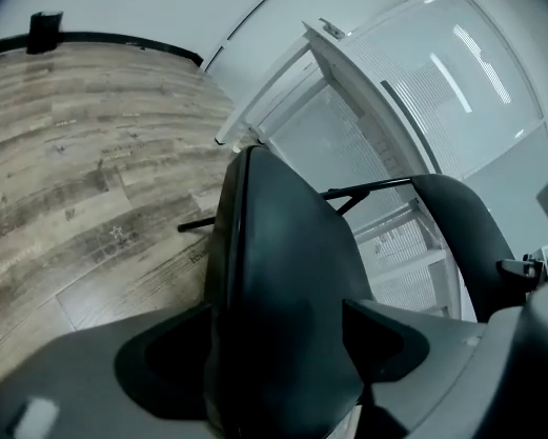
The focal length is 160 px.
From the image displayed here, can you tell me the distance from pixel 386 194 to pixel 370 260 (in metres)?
0.60

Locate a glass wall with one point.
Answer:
[435,87]

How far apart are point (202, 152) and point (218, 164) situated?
0.10 m

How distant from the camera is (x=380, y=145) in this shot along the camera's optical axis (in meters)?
0.80

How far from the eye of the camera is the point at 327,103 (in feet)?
3.15

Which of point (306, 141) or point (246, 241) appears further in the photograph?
point (306, 141)

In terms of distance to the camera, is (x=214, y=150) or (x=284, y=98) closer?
(x=214, y=150)

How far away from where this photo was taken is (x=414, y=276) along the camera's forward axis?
45.06 inches

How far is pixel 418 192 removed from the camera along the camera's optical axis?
0.33 metres

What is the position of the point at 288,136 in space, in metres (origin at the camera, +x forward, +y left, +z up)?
(1.200, -0.118, 0.673)

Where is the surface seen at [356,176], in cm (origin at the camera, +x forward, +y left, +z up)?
(109.9, -61.7, 33.0)

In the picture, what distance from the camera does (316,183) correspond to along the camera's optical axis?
49.82 inches

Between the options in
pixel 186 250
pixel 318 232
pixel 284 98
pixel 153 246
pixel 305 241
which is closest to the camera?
pixel 305 241

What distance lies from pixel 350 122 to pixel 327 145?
0.24 m

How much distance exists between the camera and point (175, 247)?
444mm

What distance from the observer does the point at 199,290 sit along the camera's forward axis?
0.43 meters

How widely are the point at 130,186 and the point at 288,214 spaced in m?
0.55

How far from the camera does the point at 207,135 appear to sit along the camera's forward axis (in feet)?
2.67
